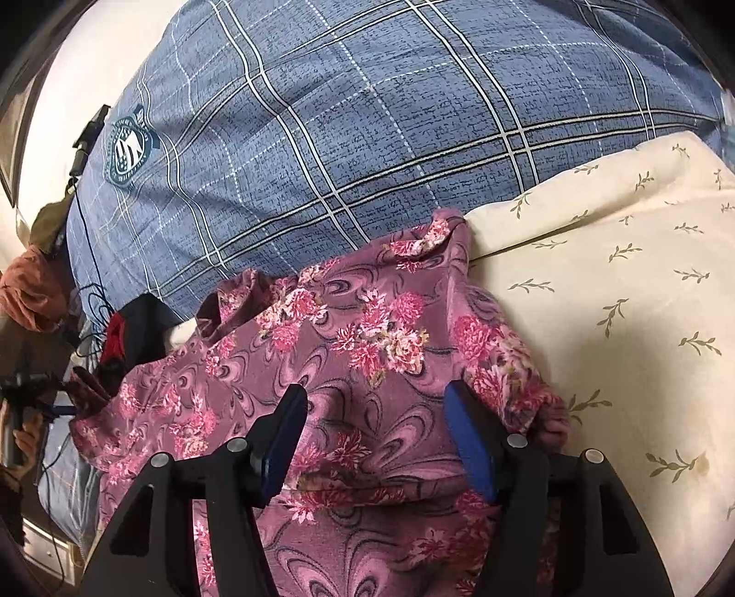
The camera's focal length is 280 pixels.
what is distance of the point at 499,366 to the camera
It's about 9.6 centimetres away.
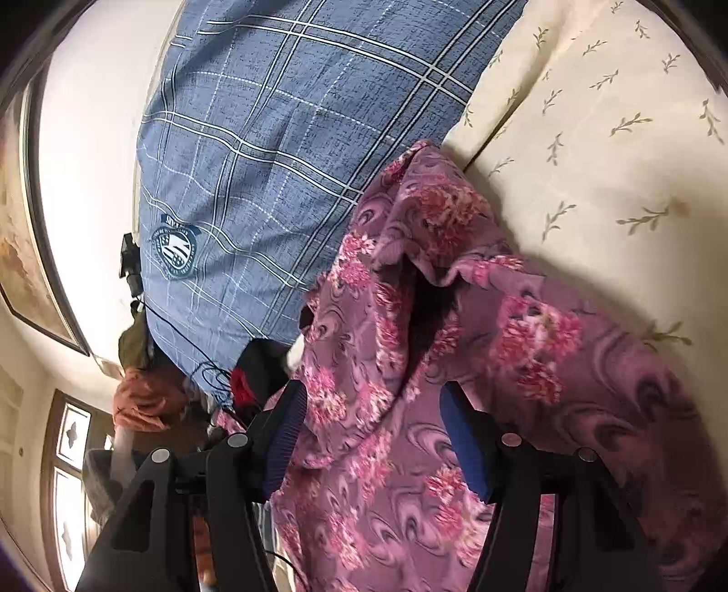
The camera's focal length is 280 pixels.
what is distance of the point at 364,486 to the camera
It's about 16.8 centimetres away.
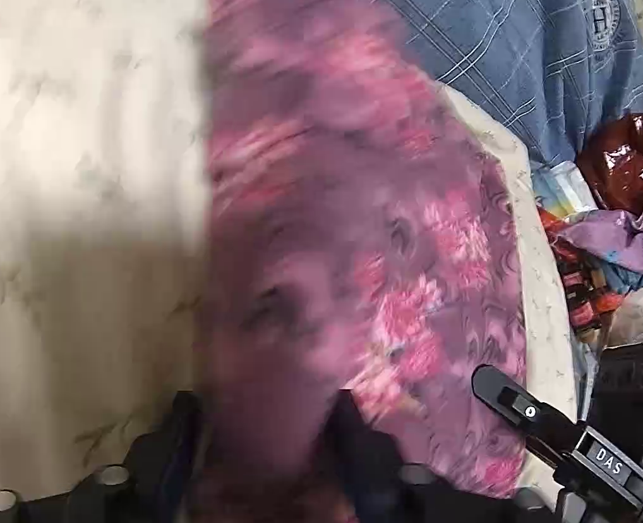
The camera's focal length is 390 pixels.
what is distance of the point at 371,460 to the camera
It's about 8.1 centimetres away.
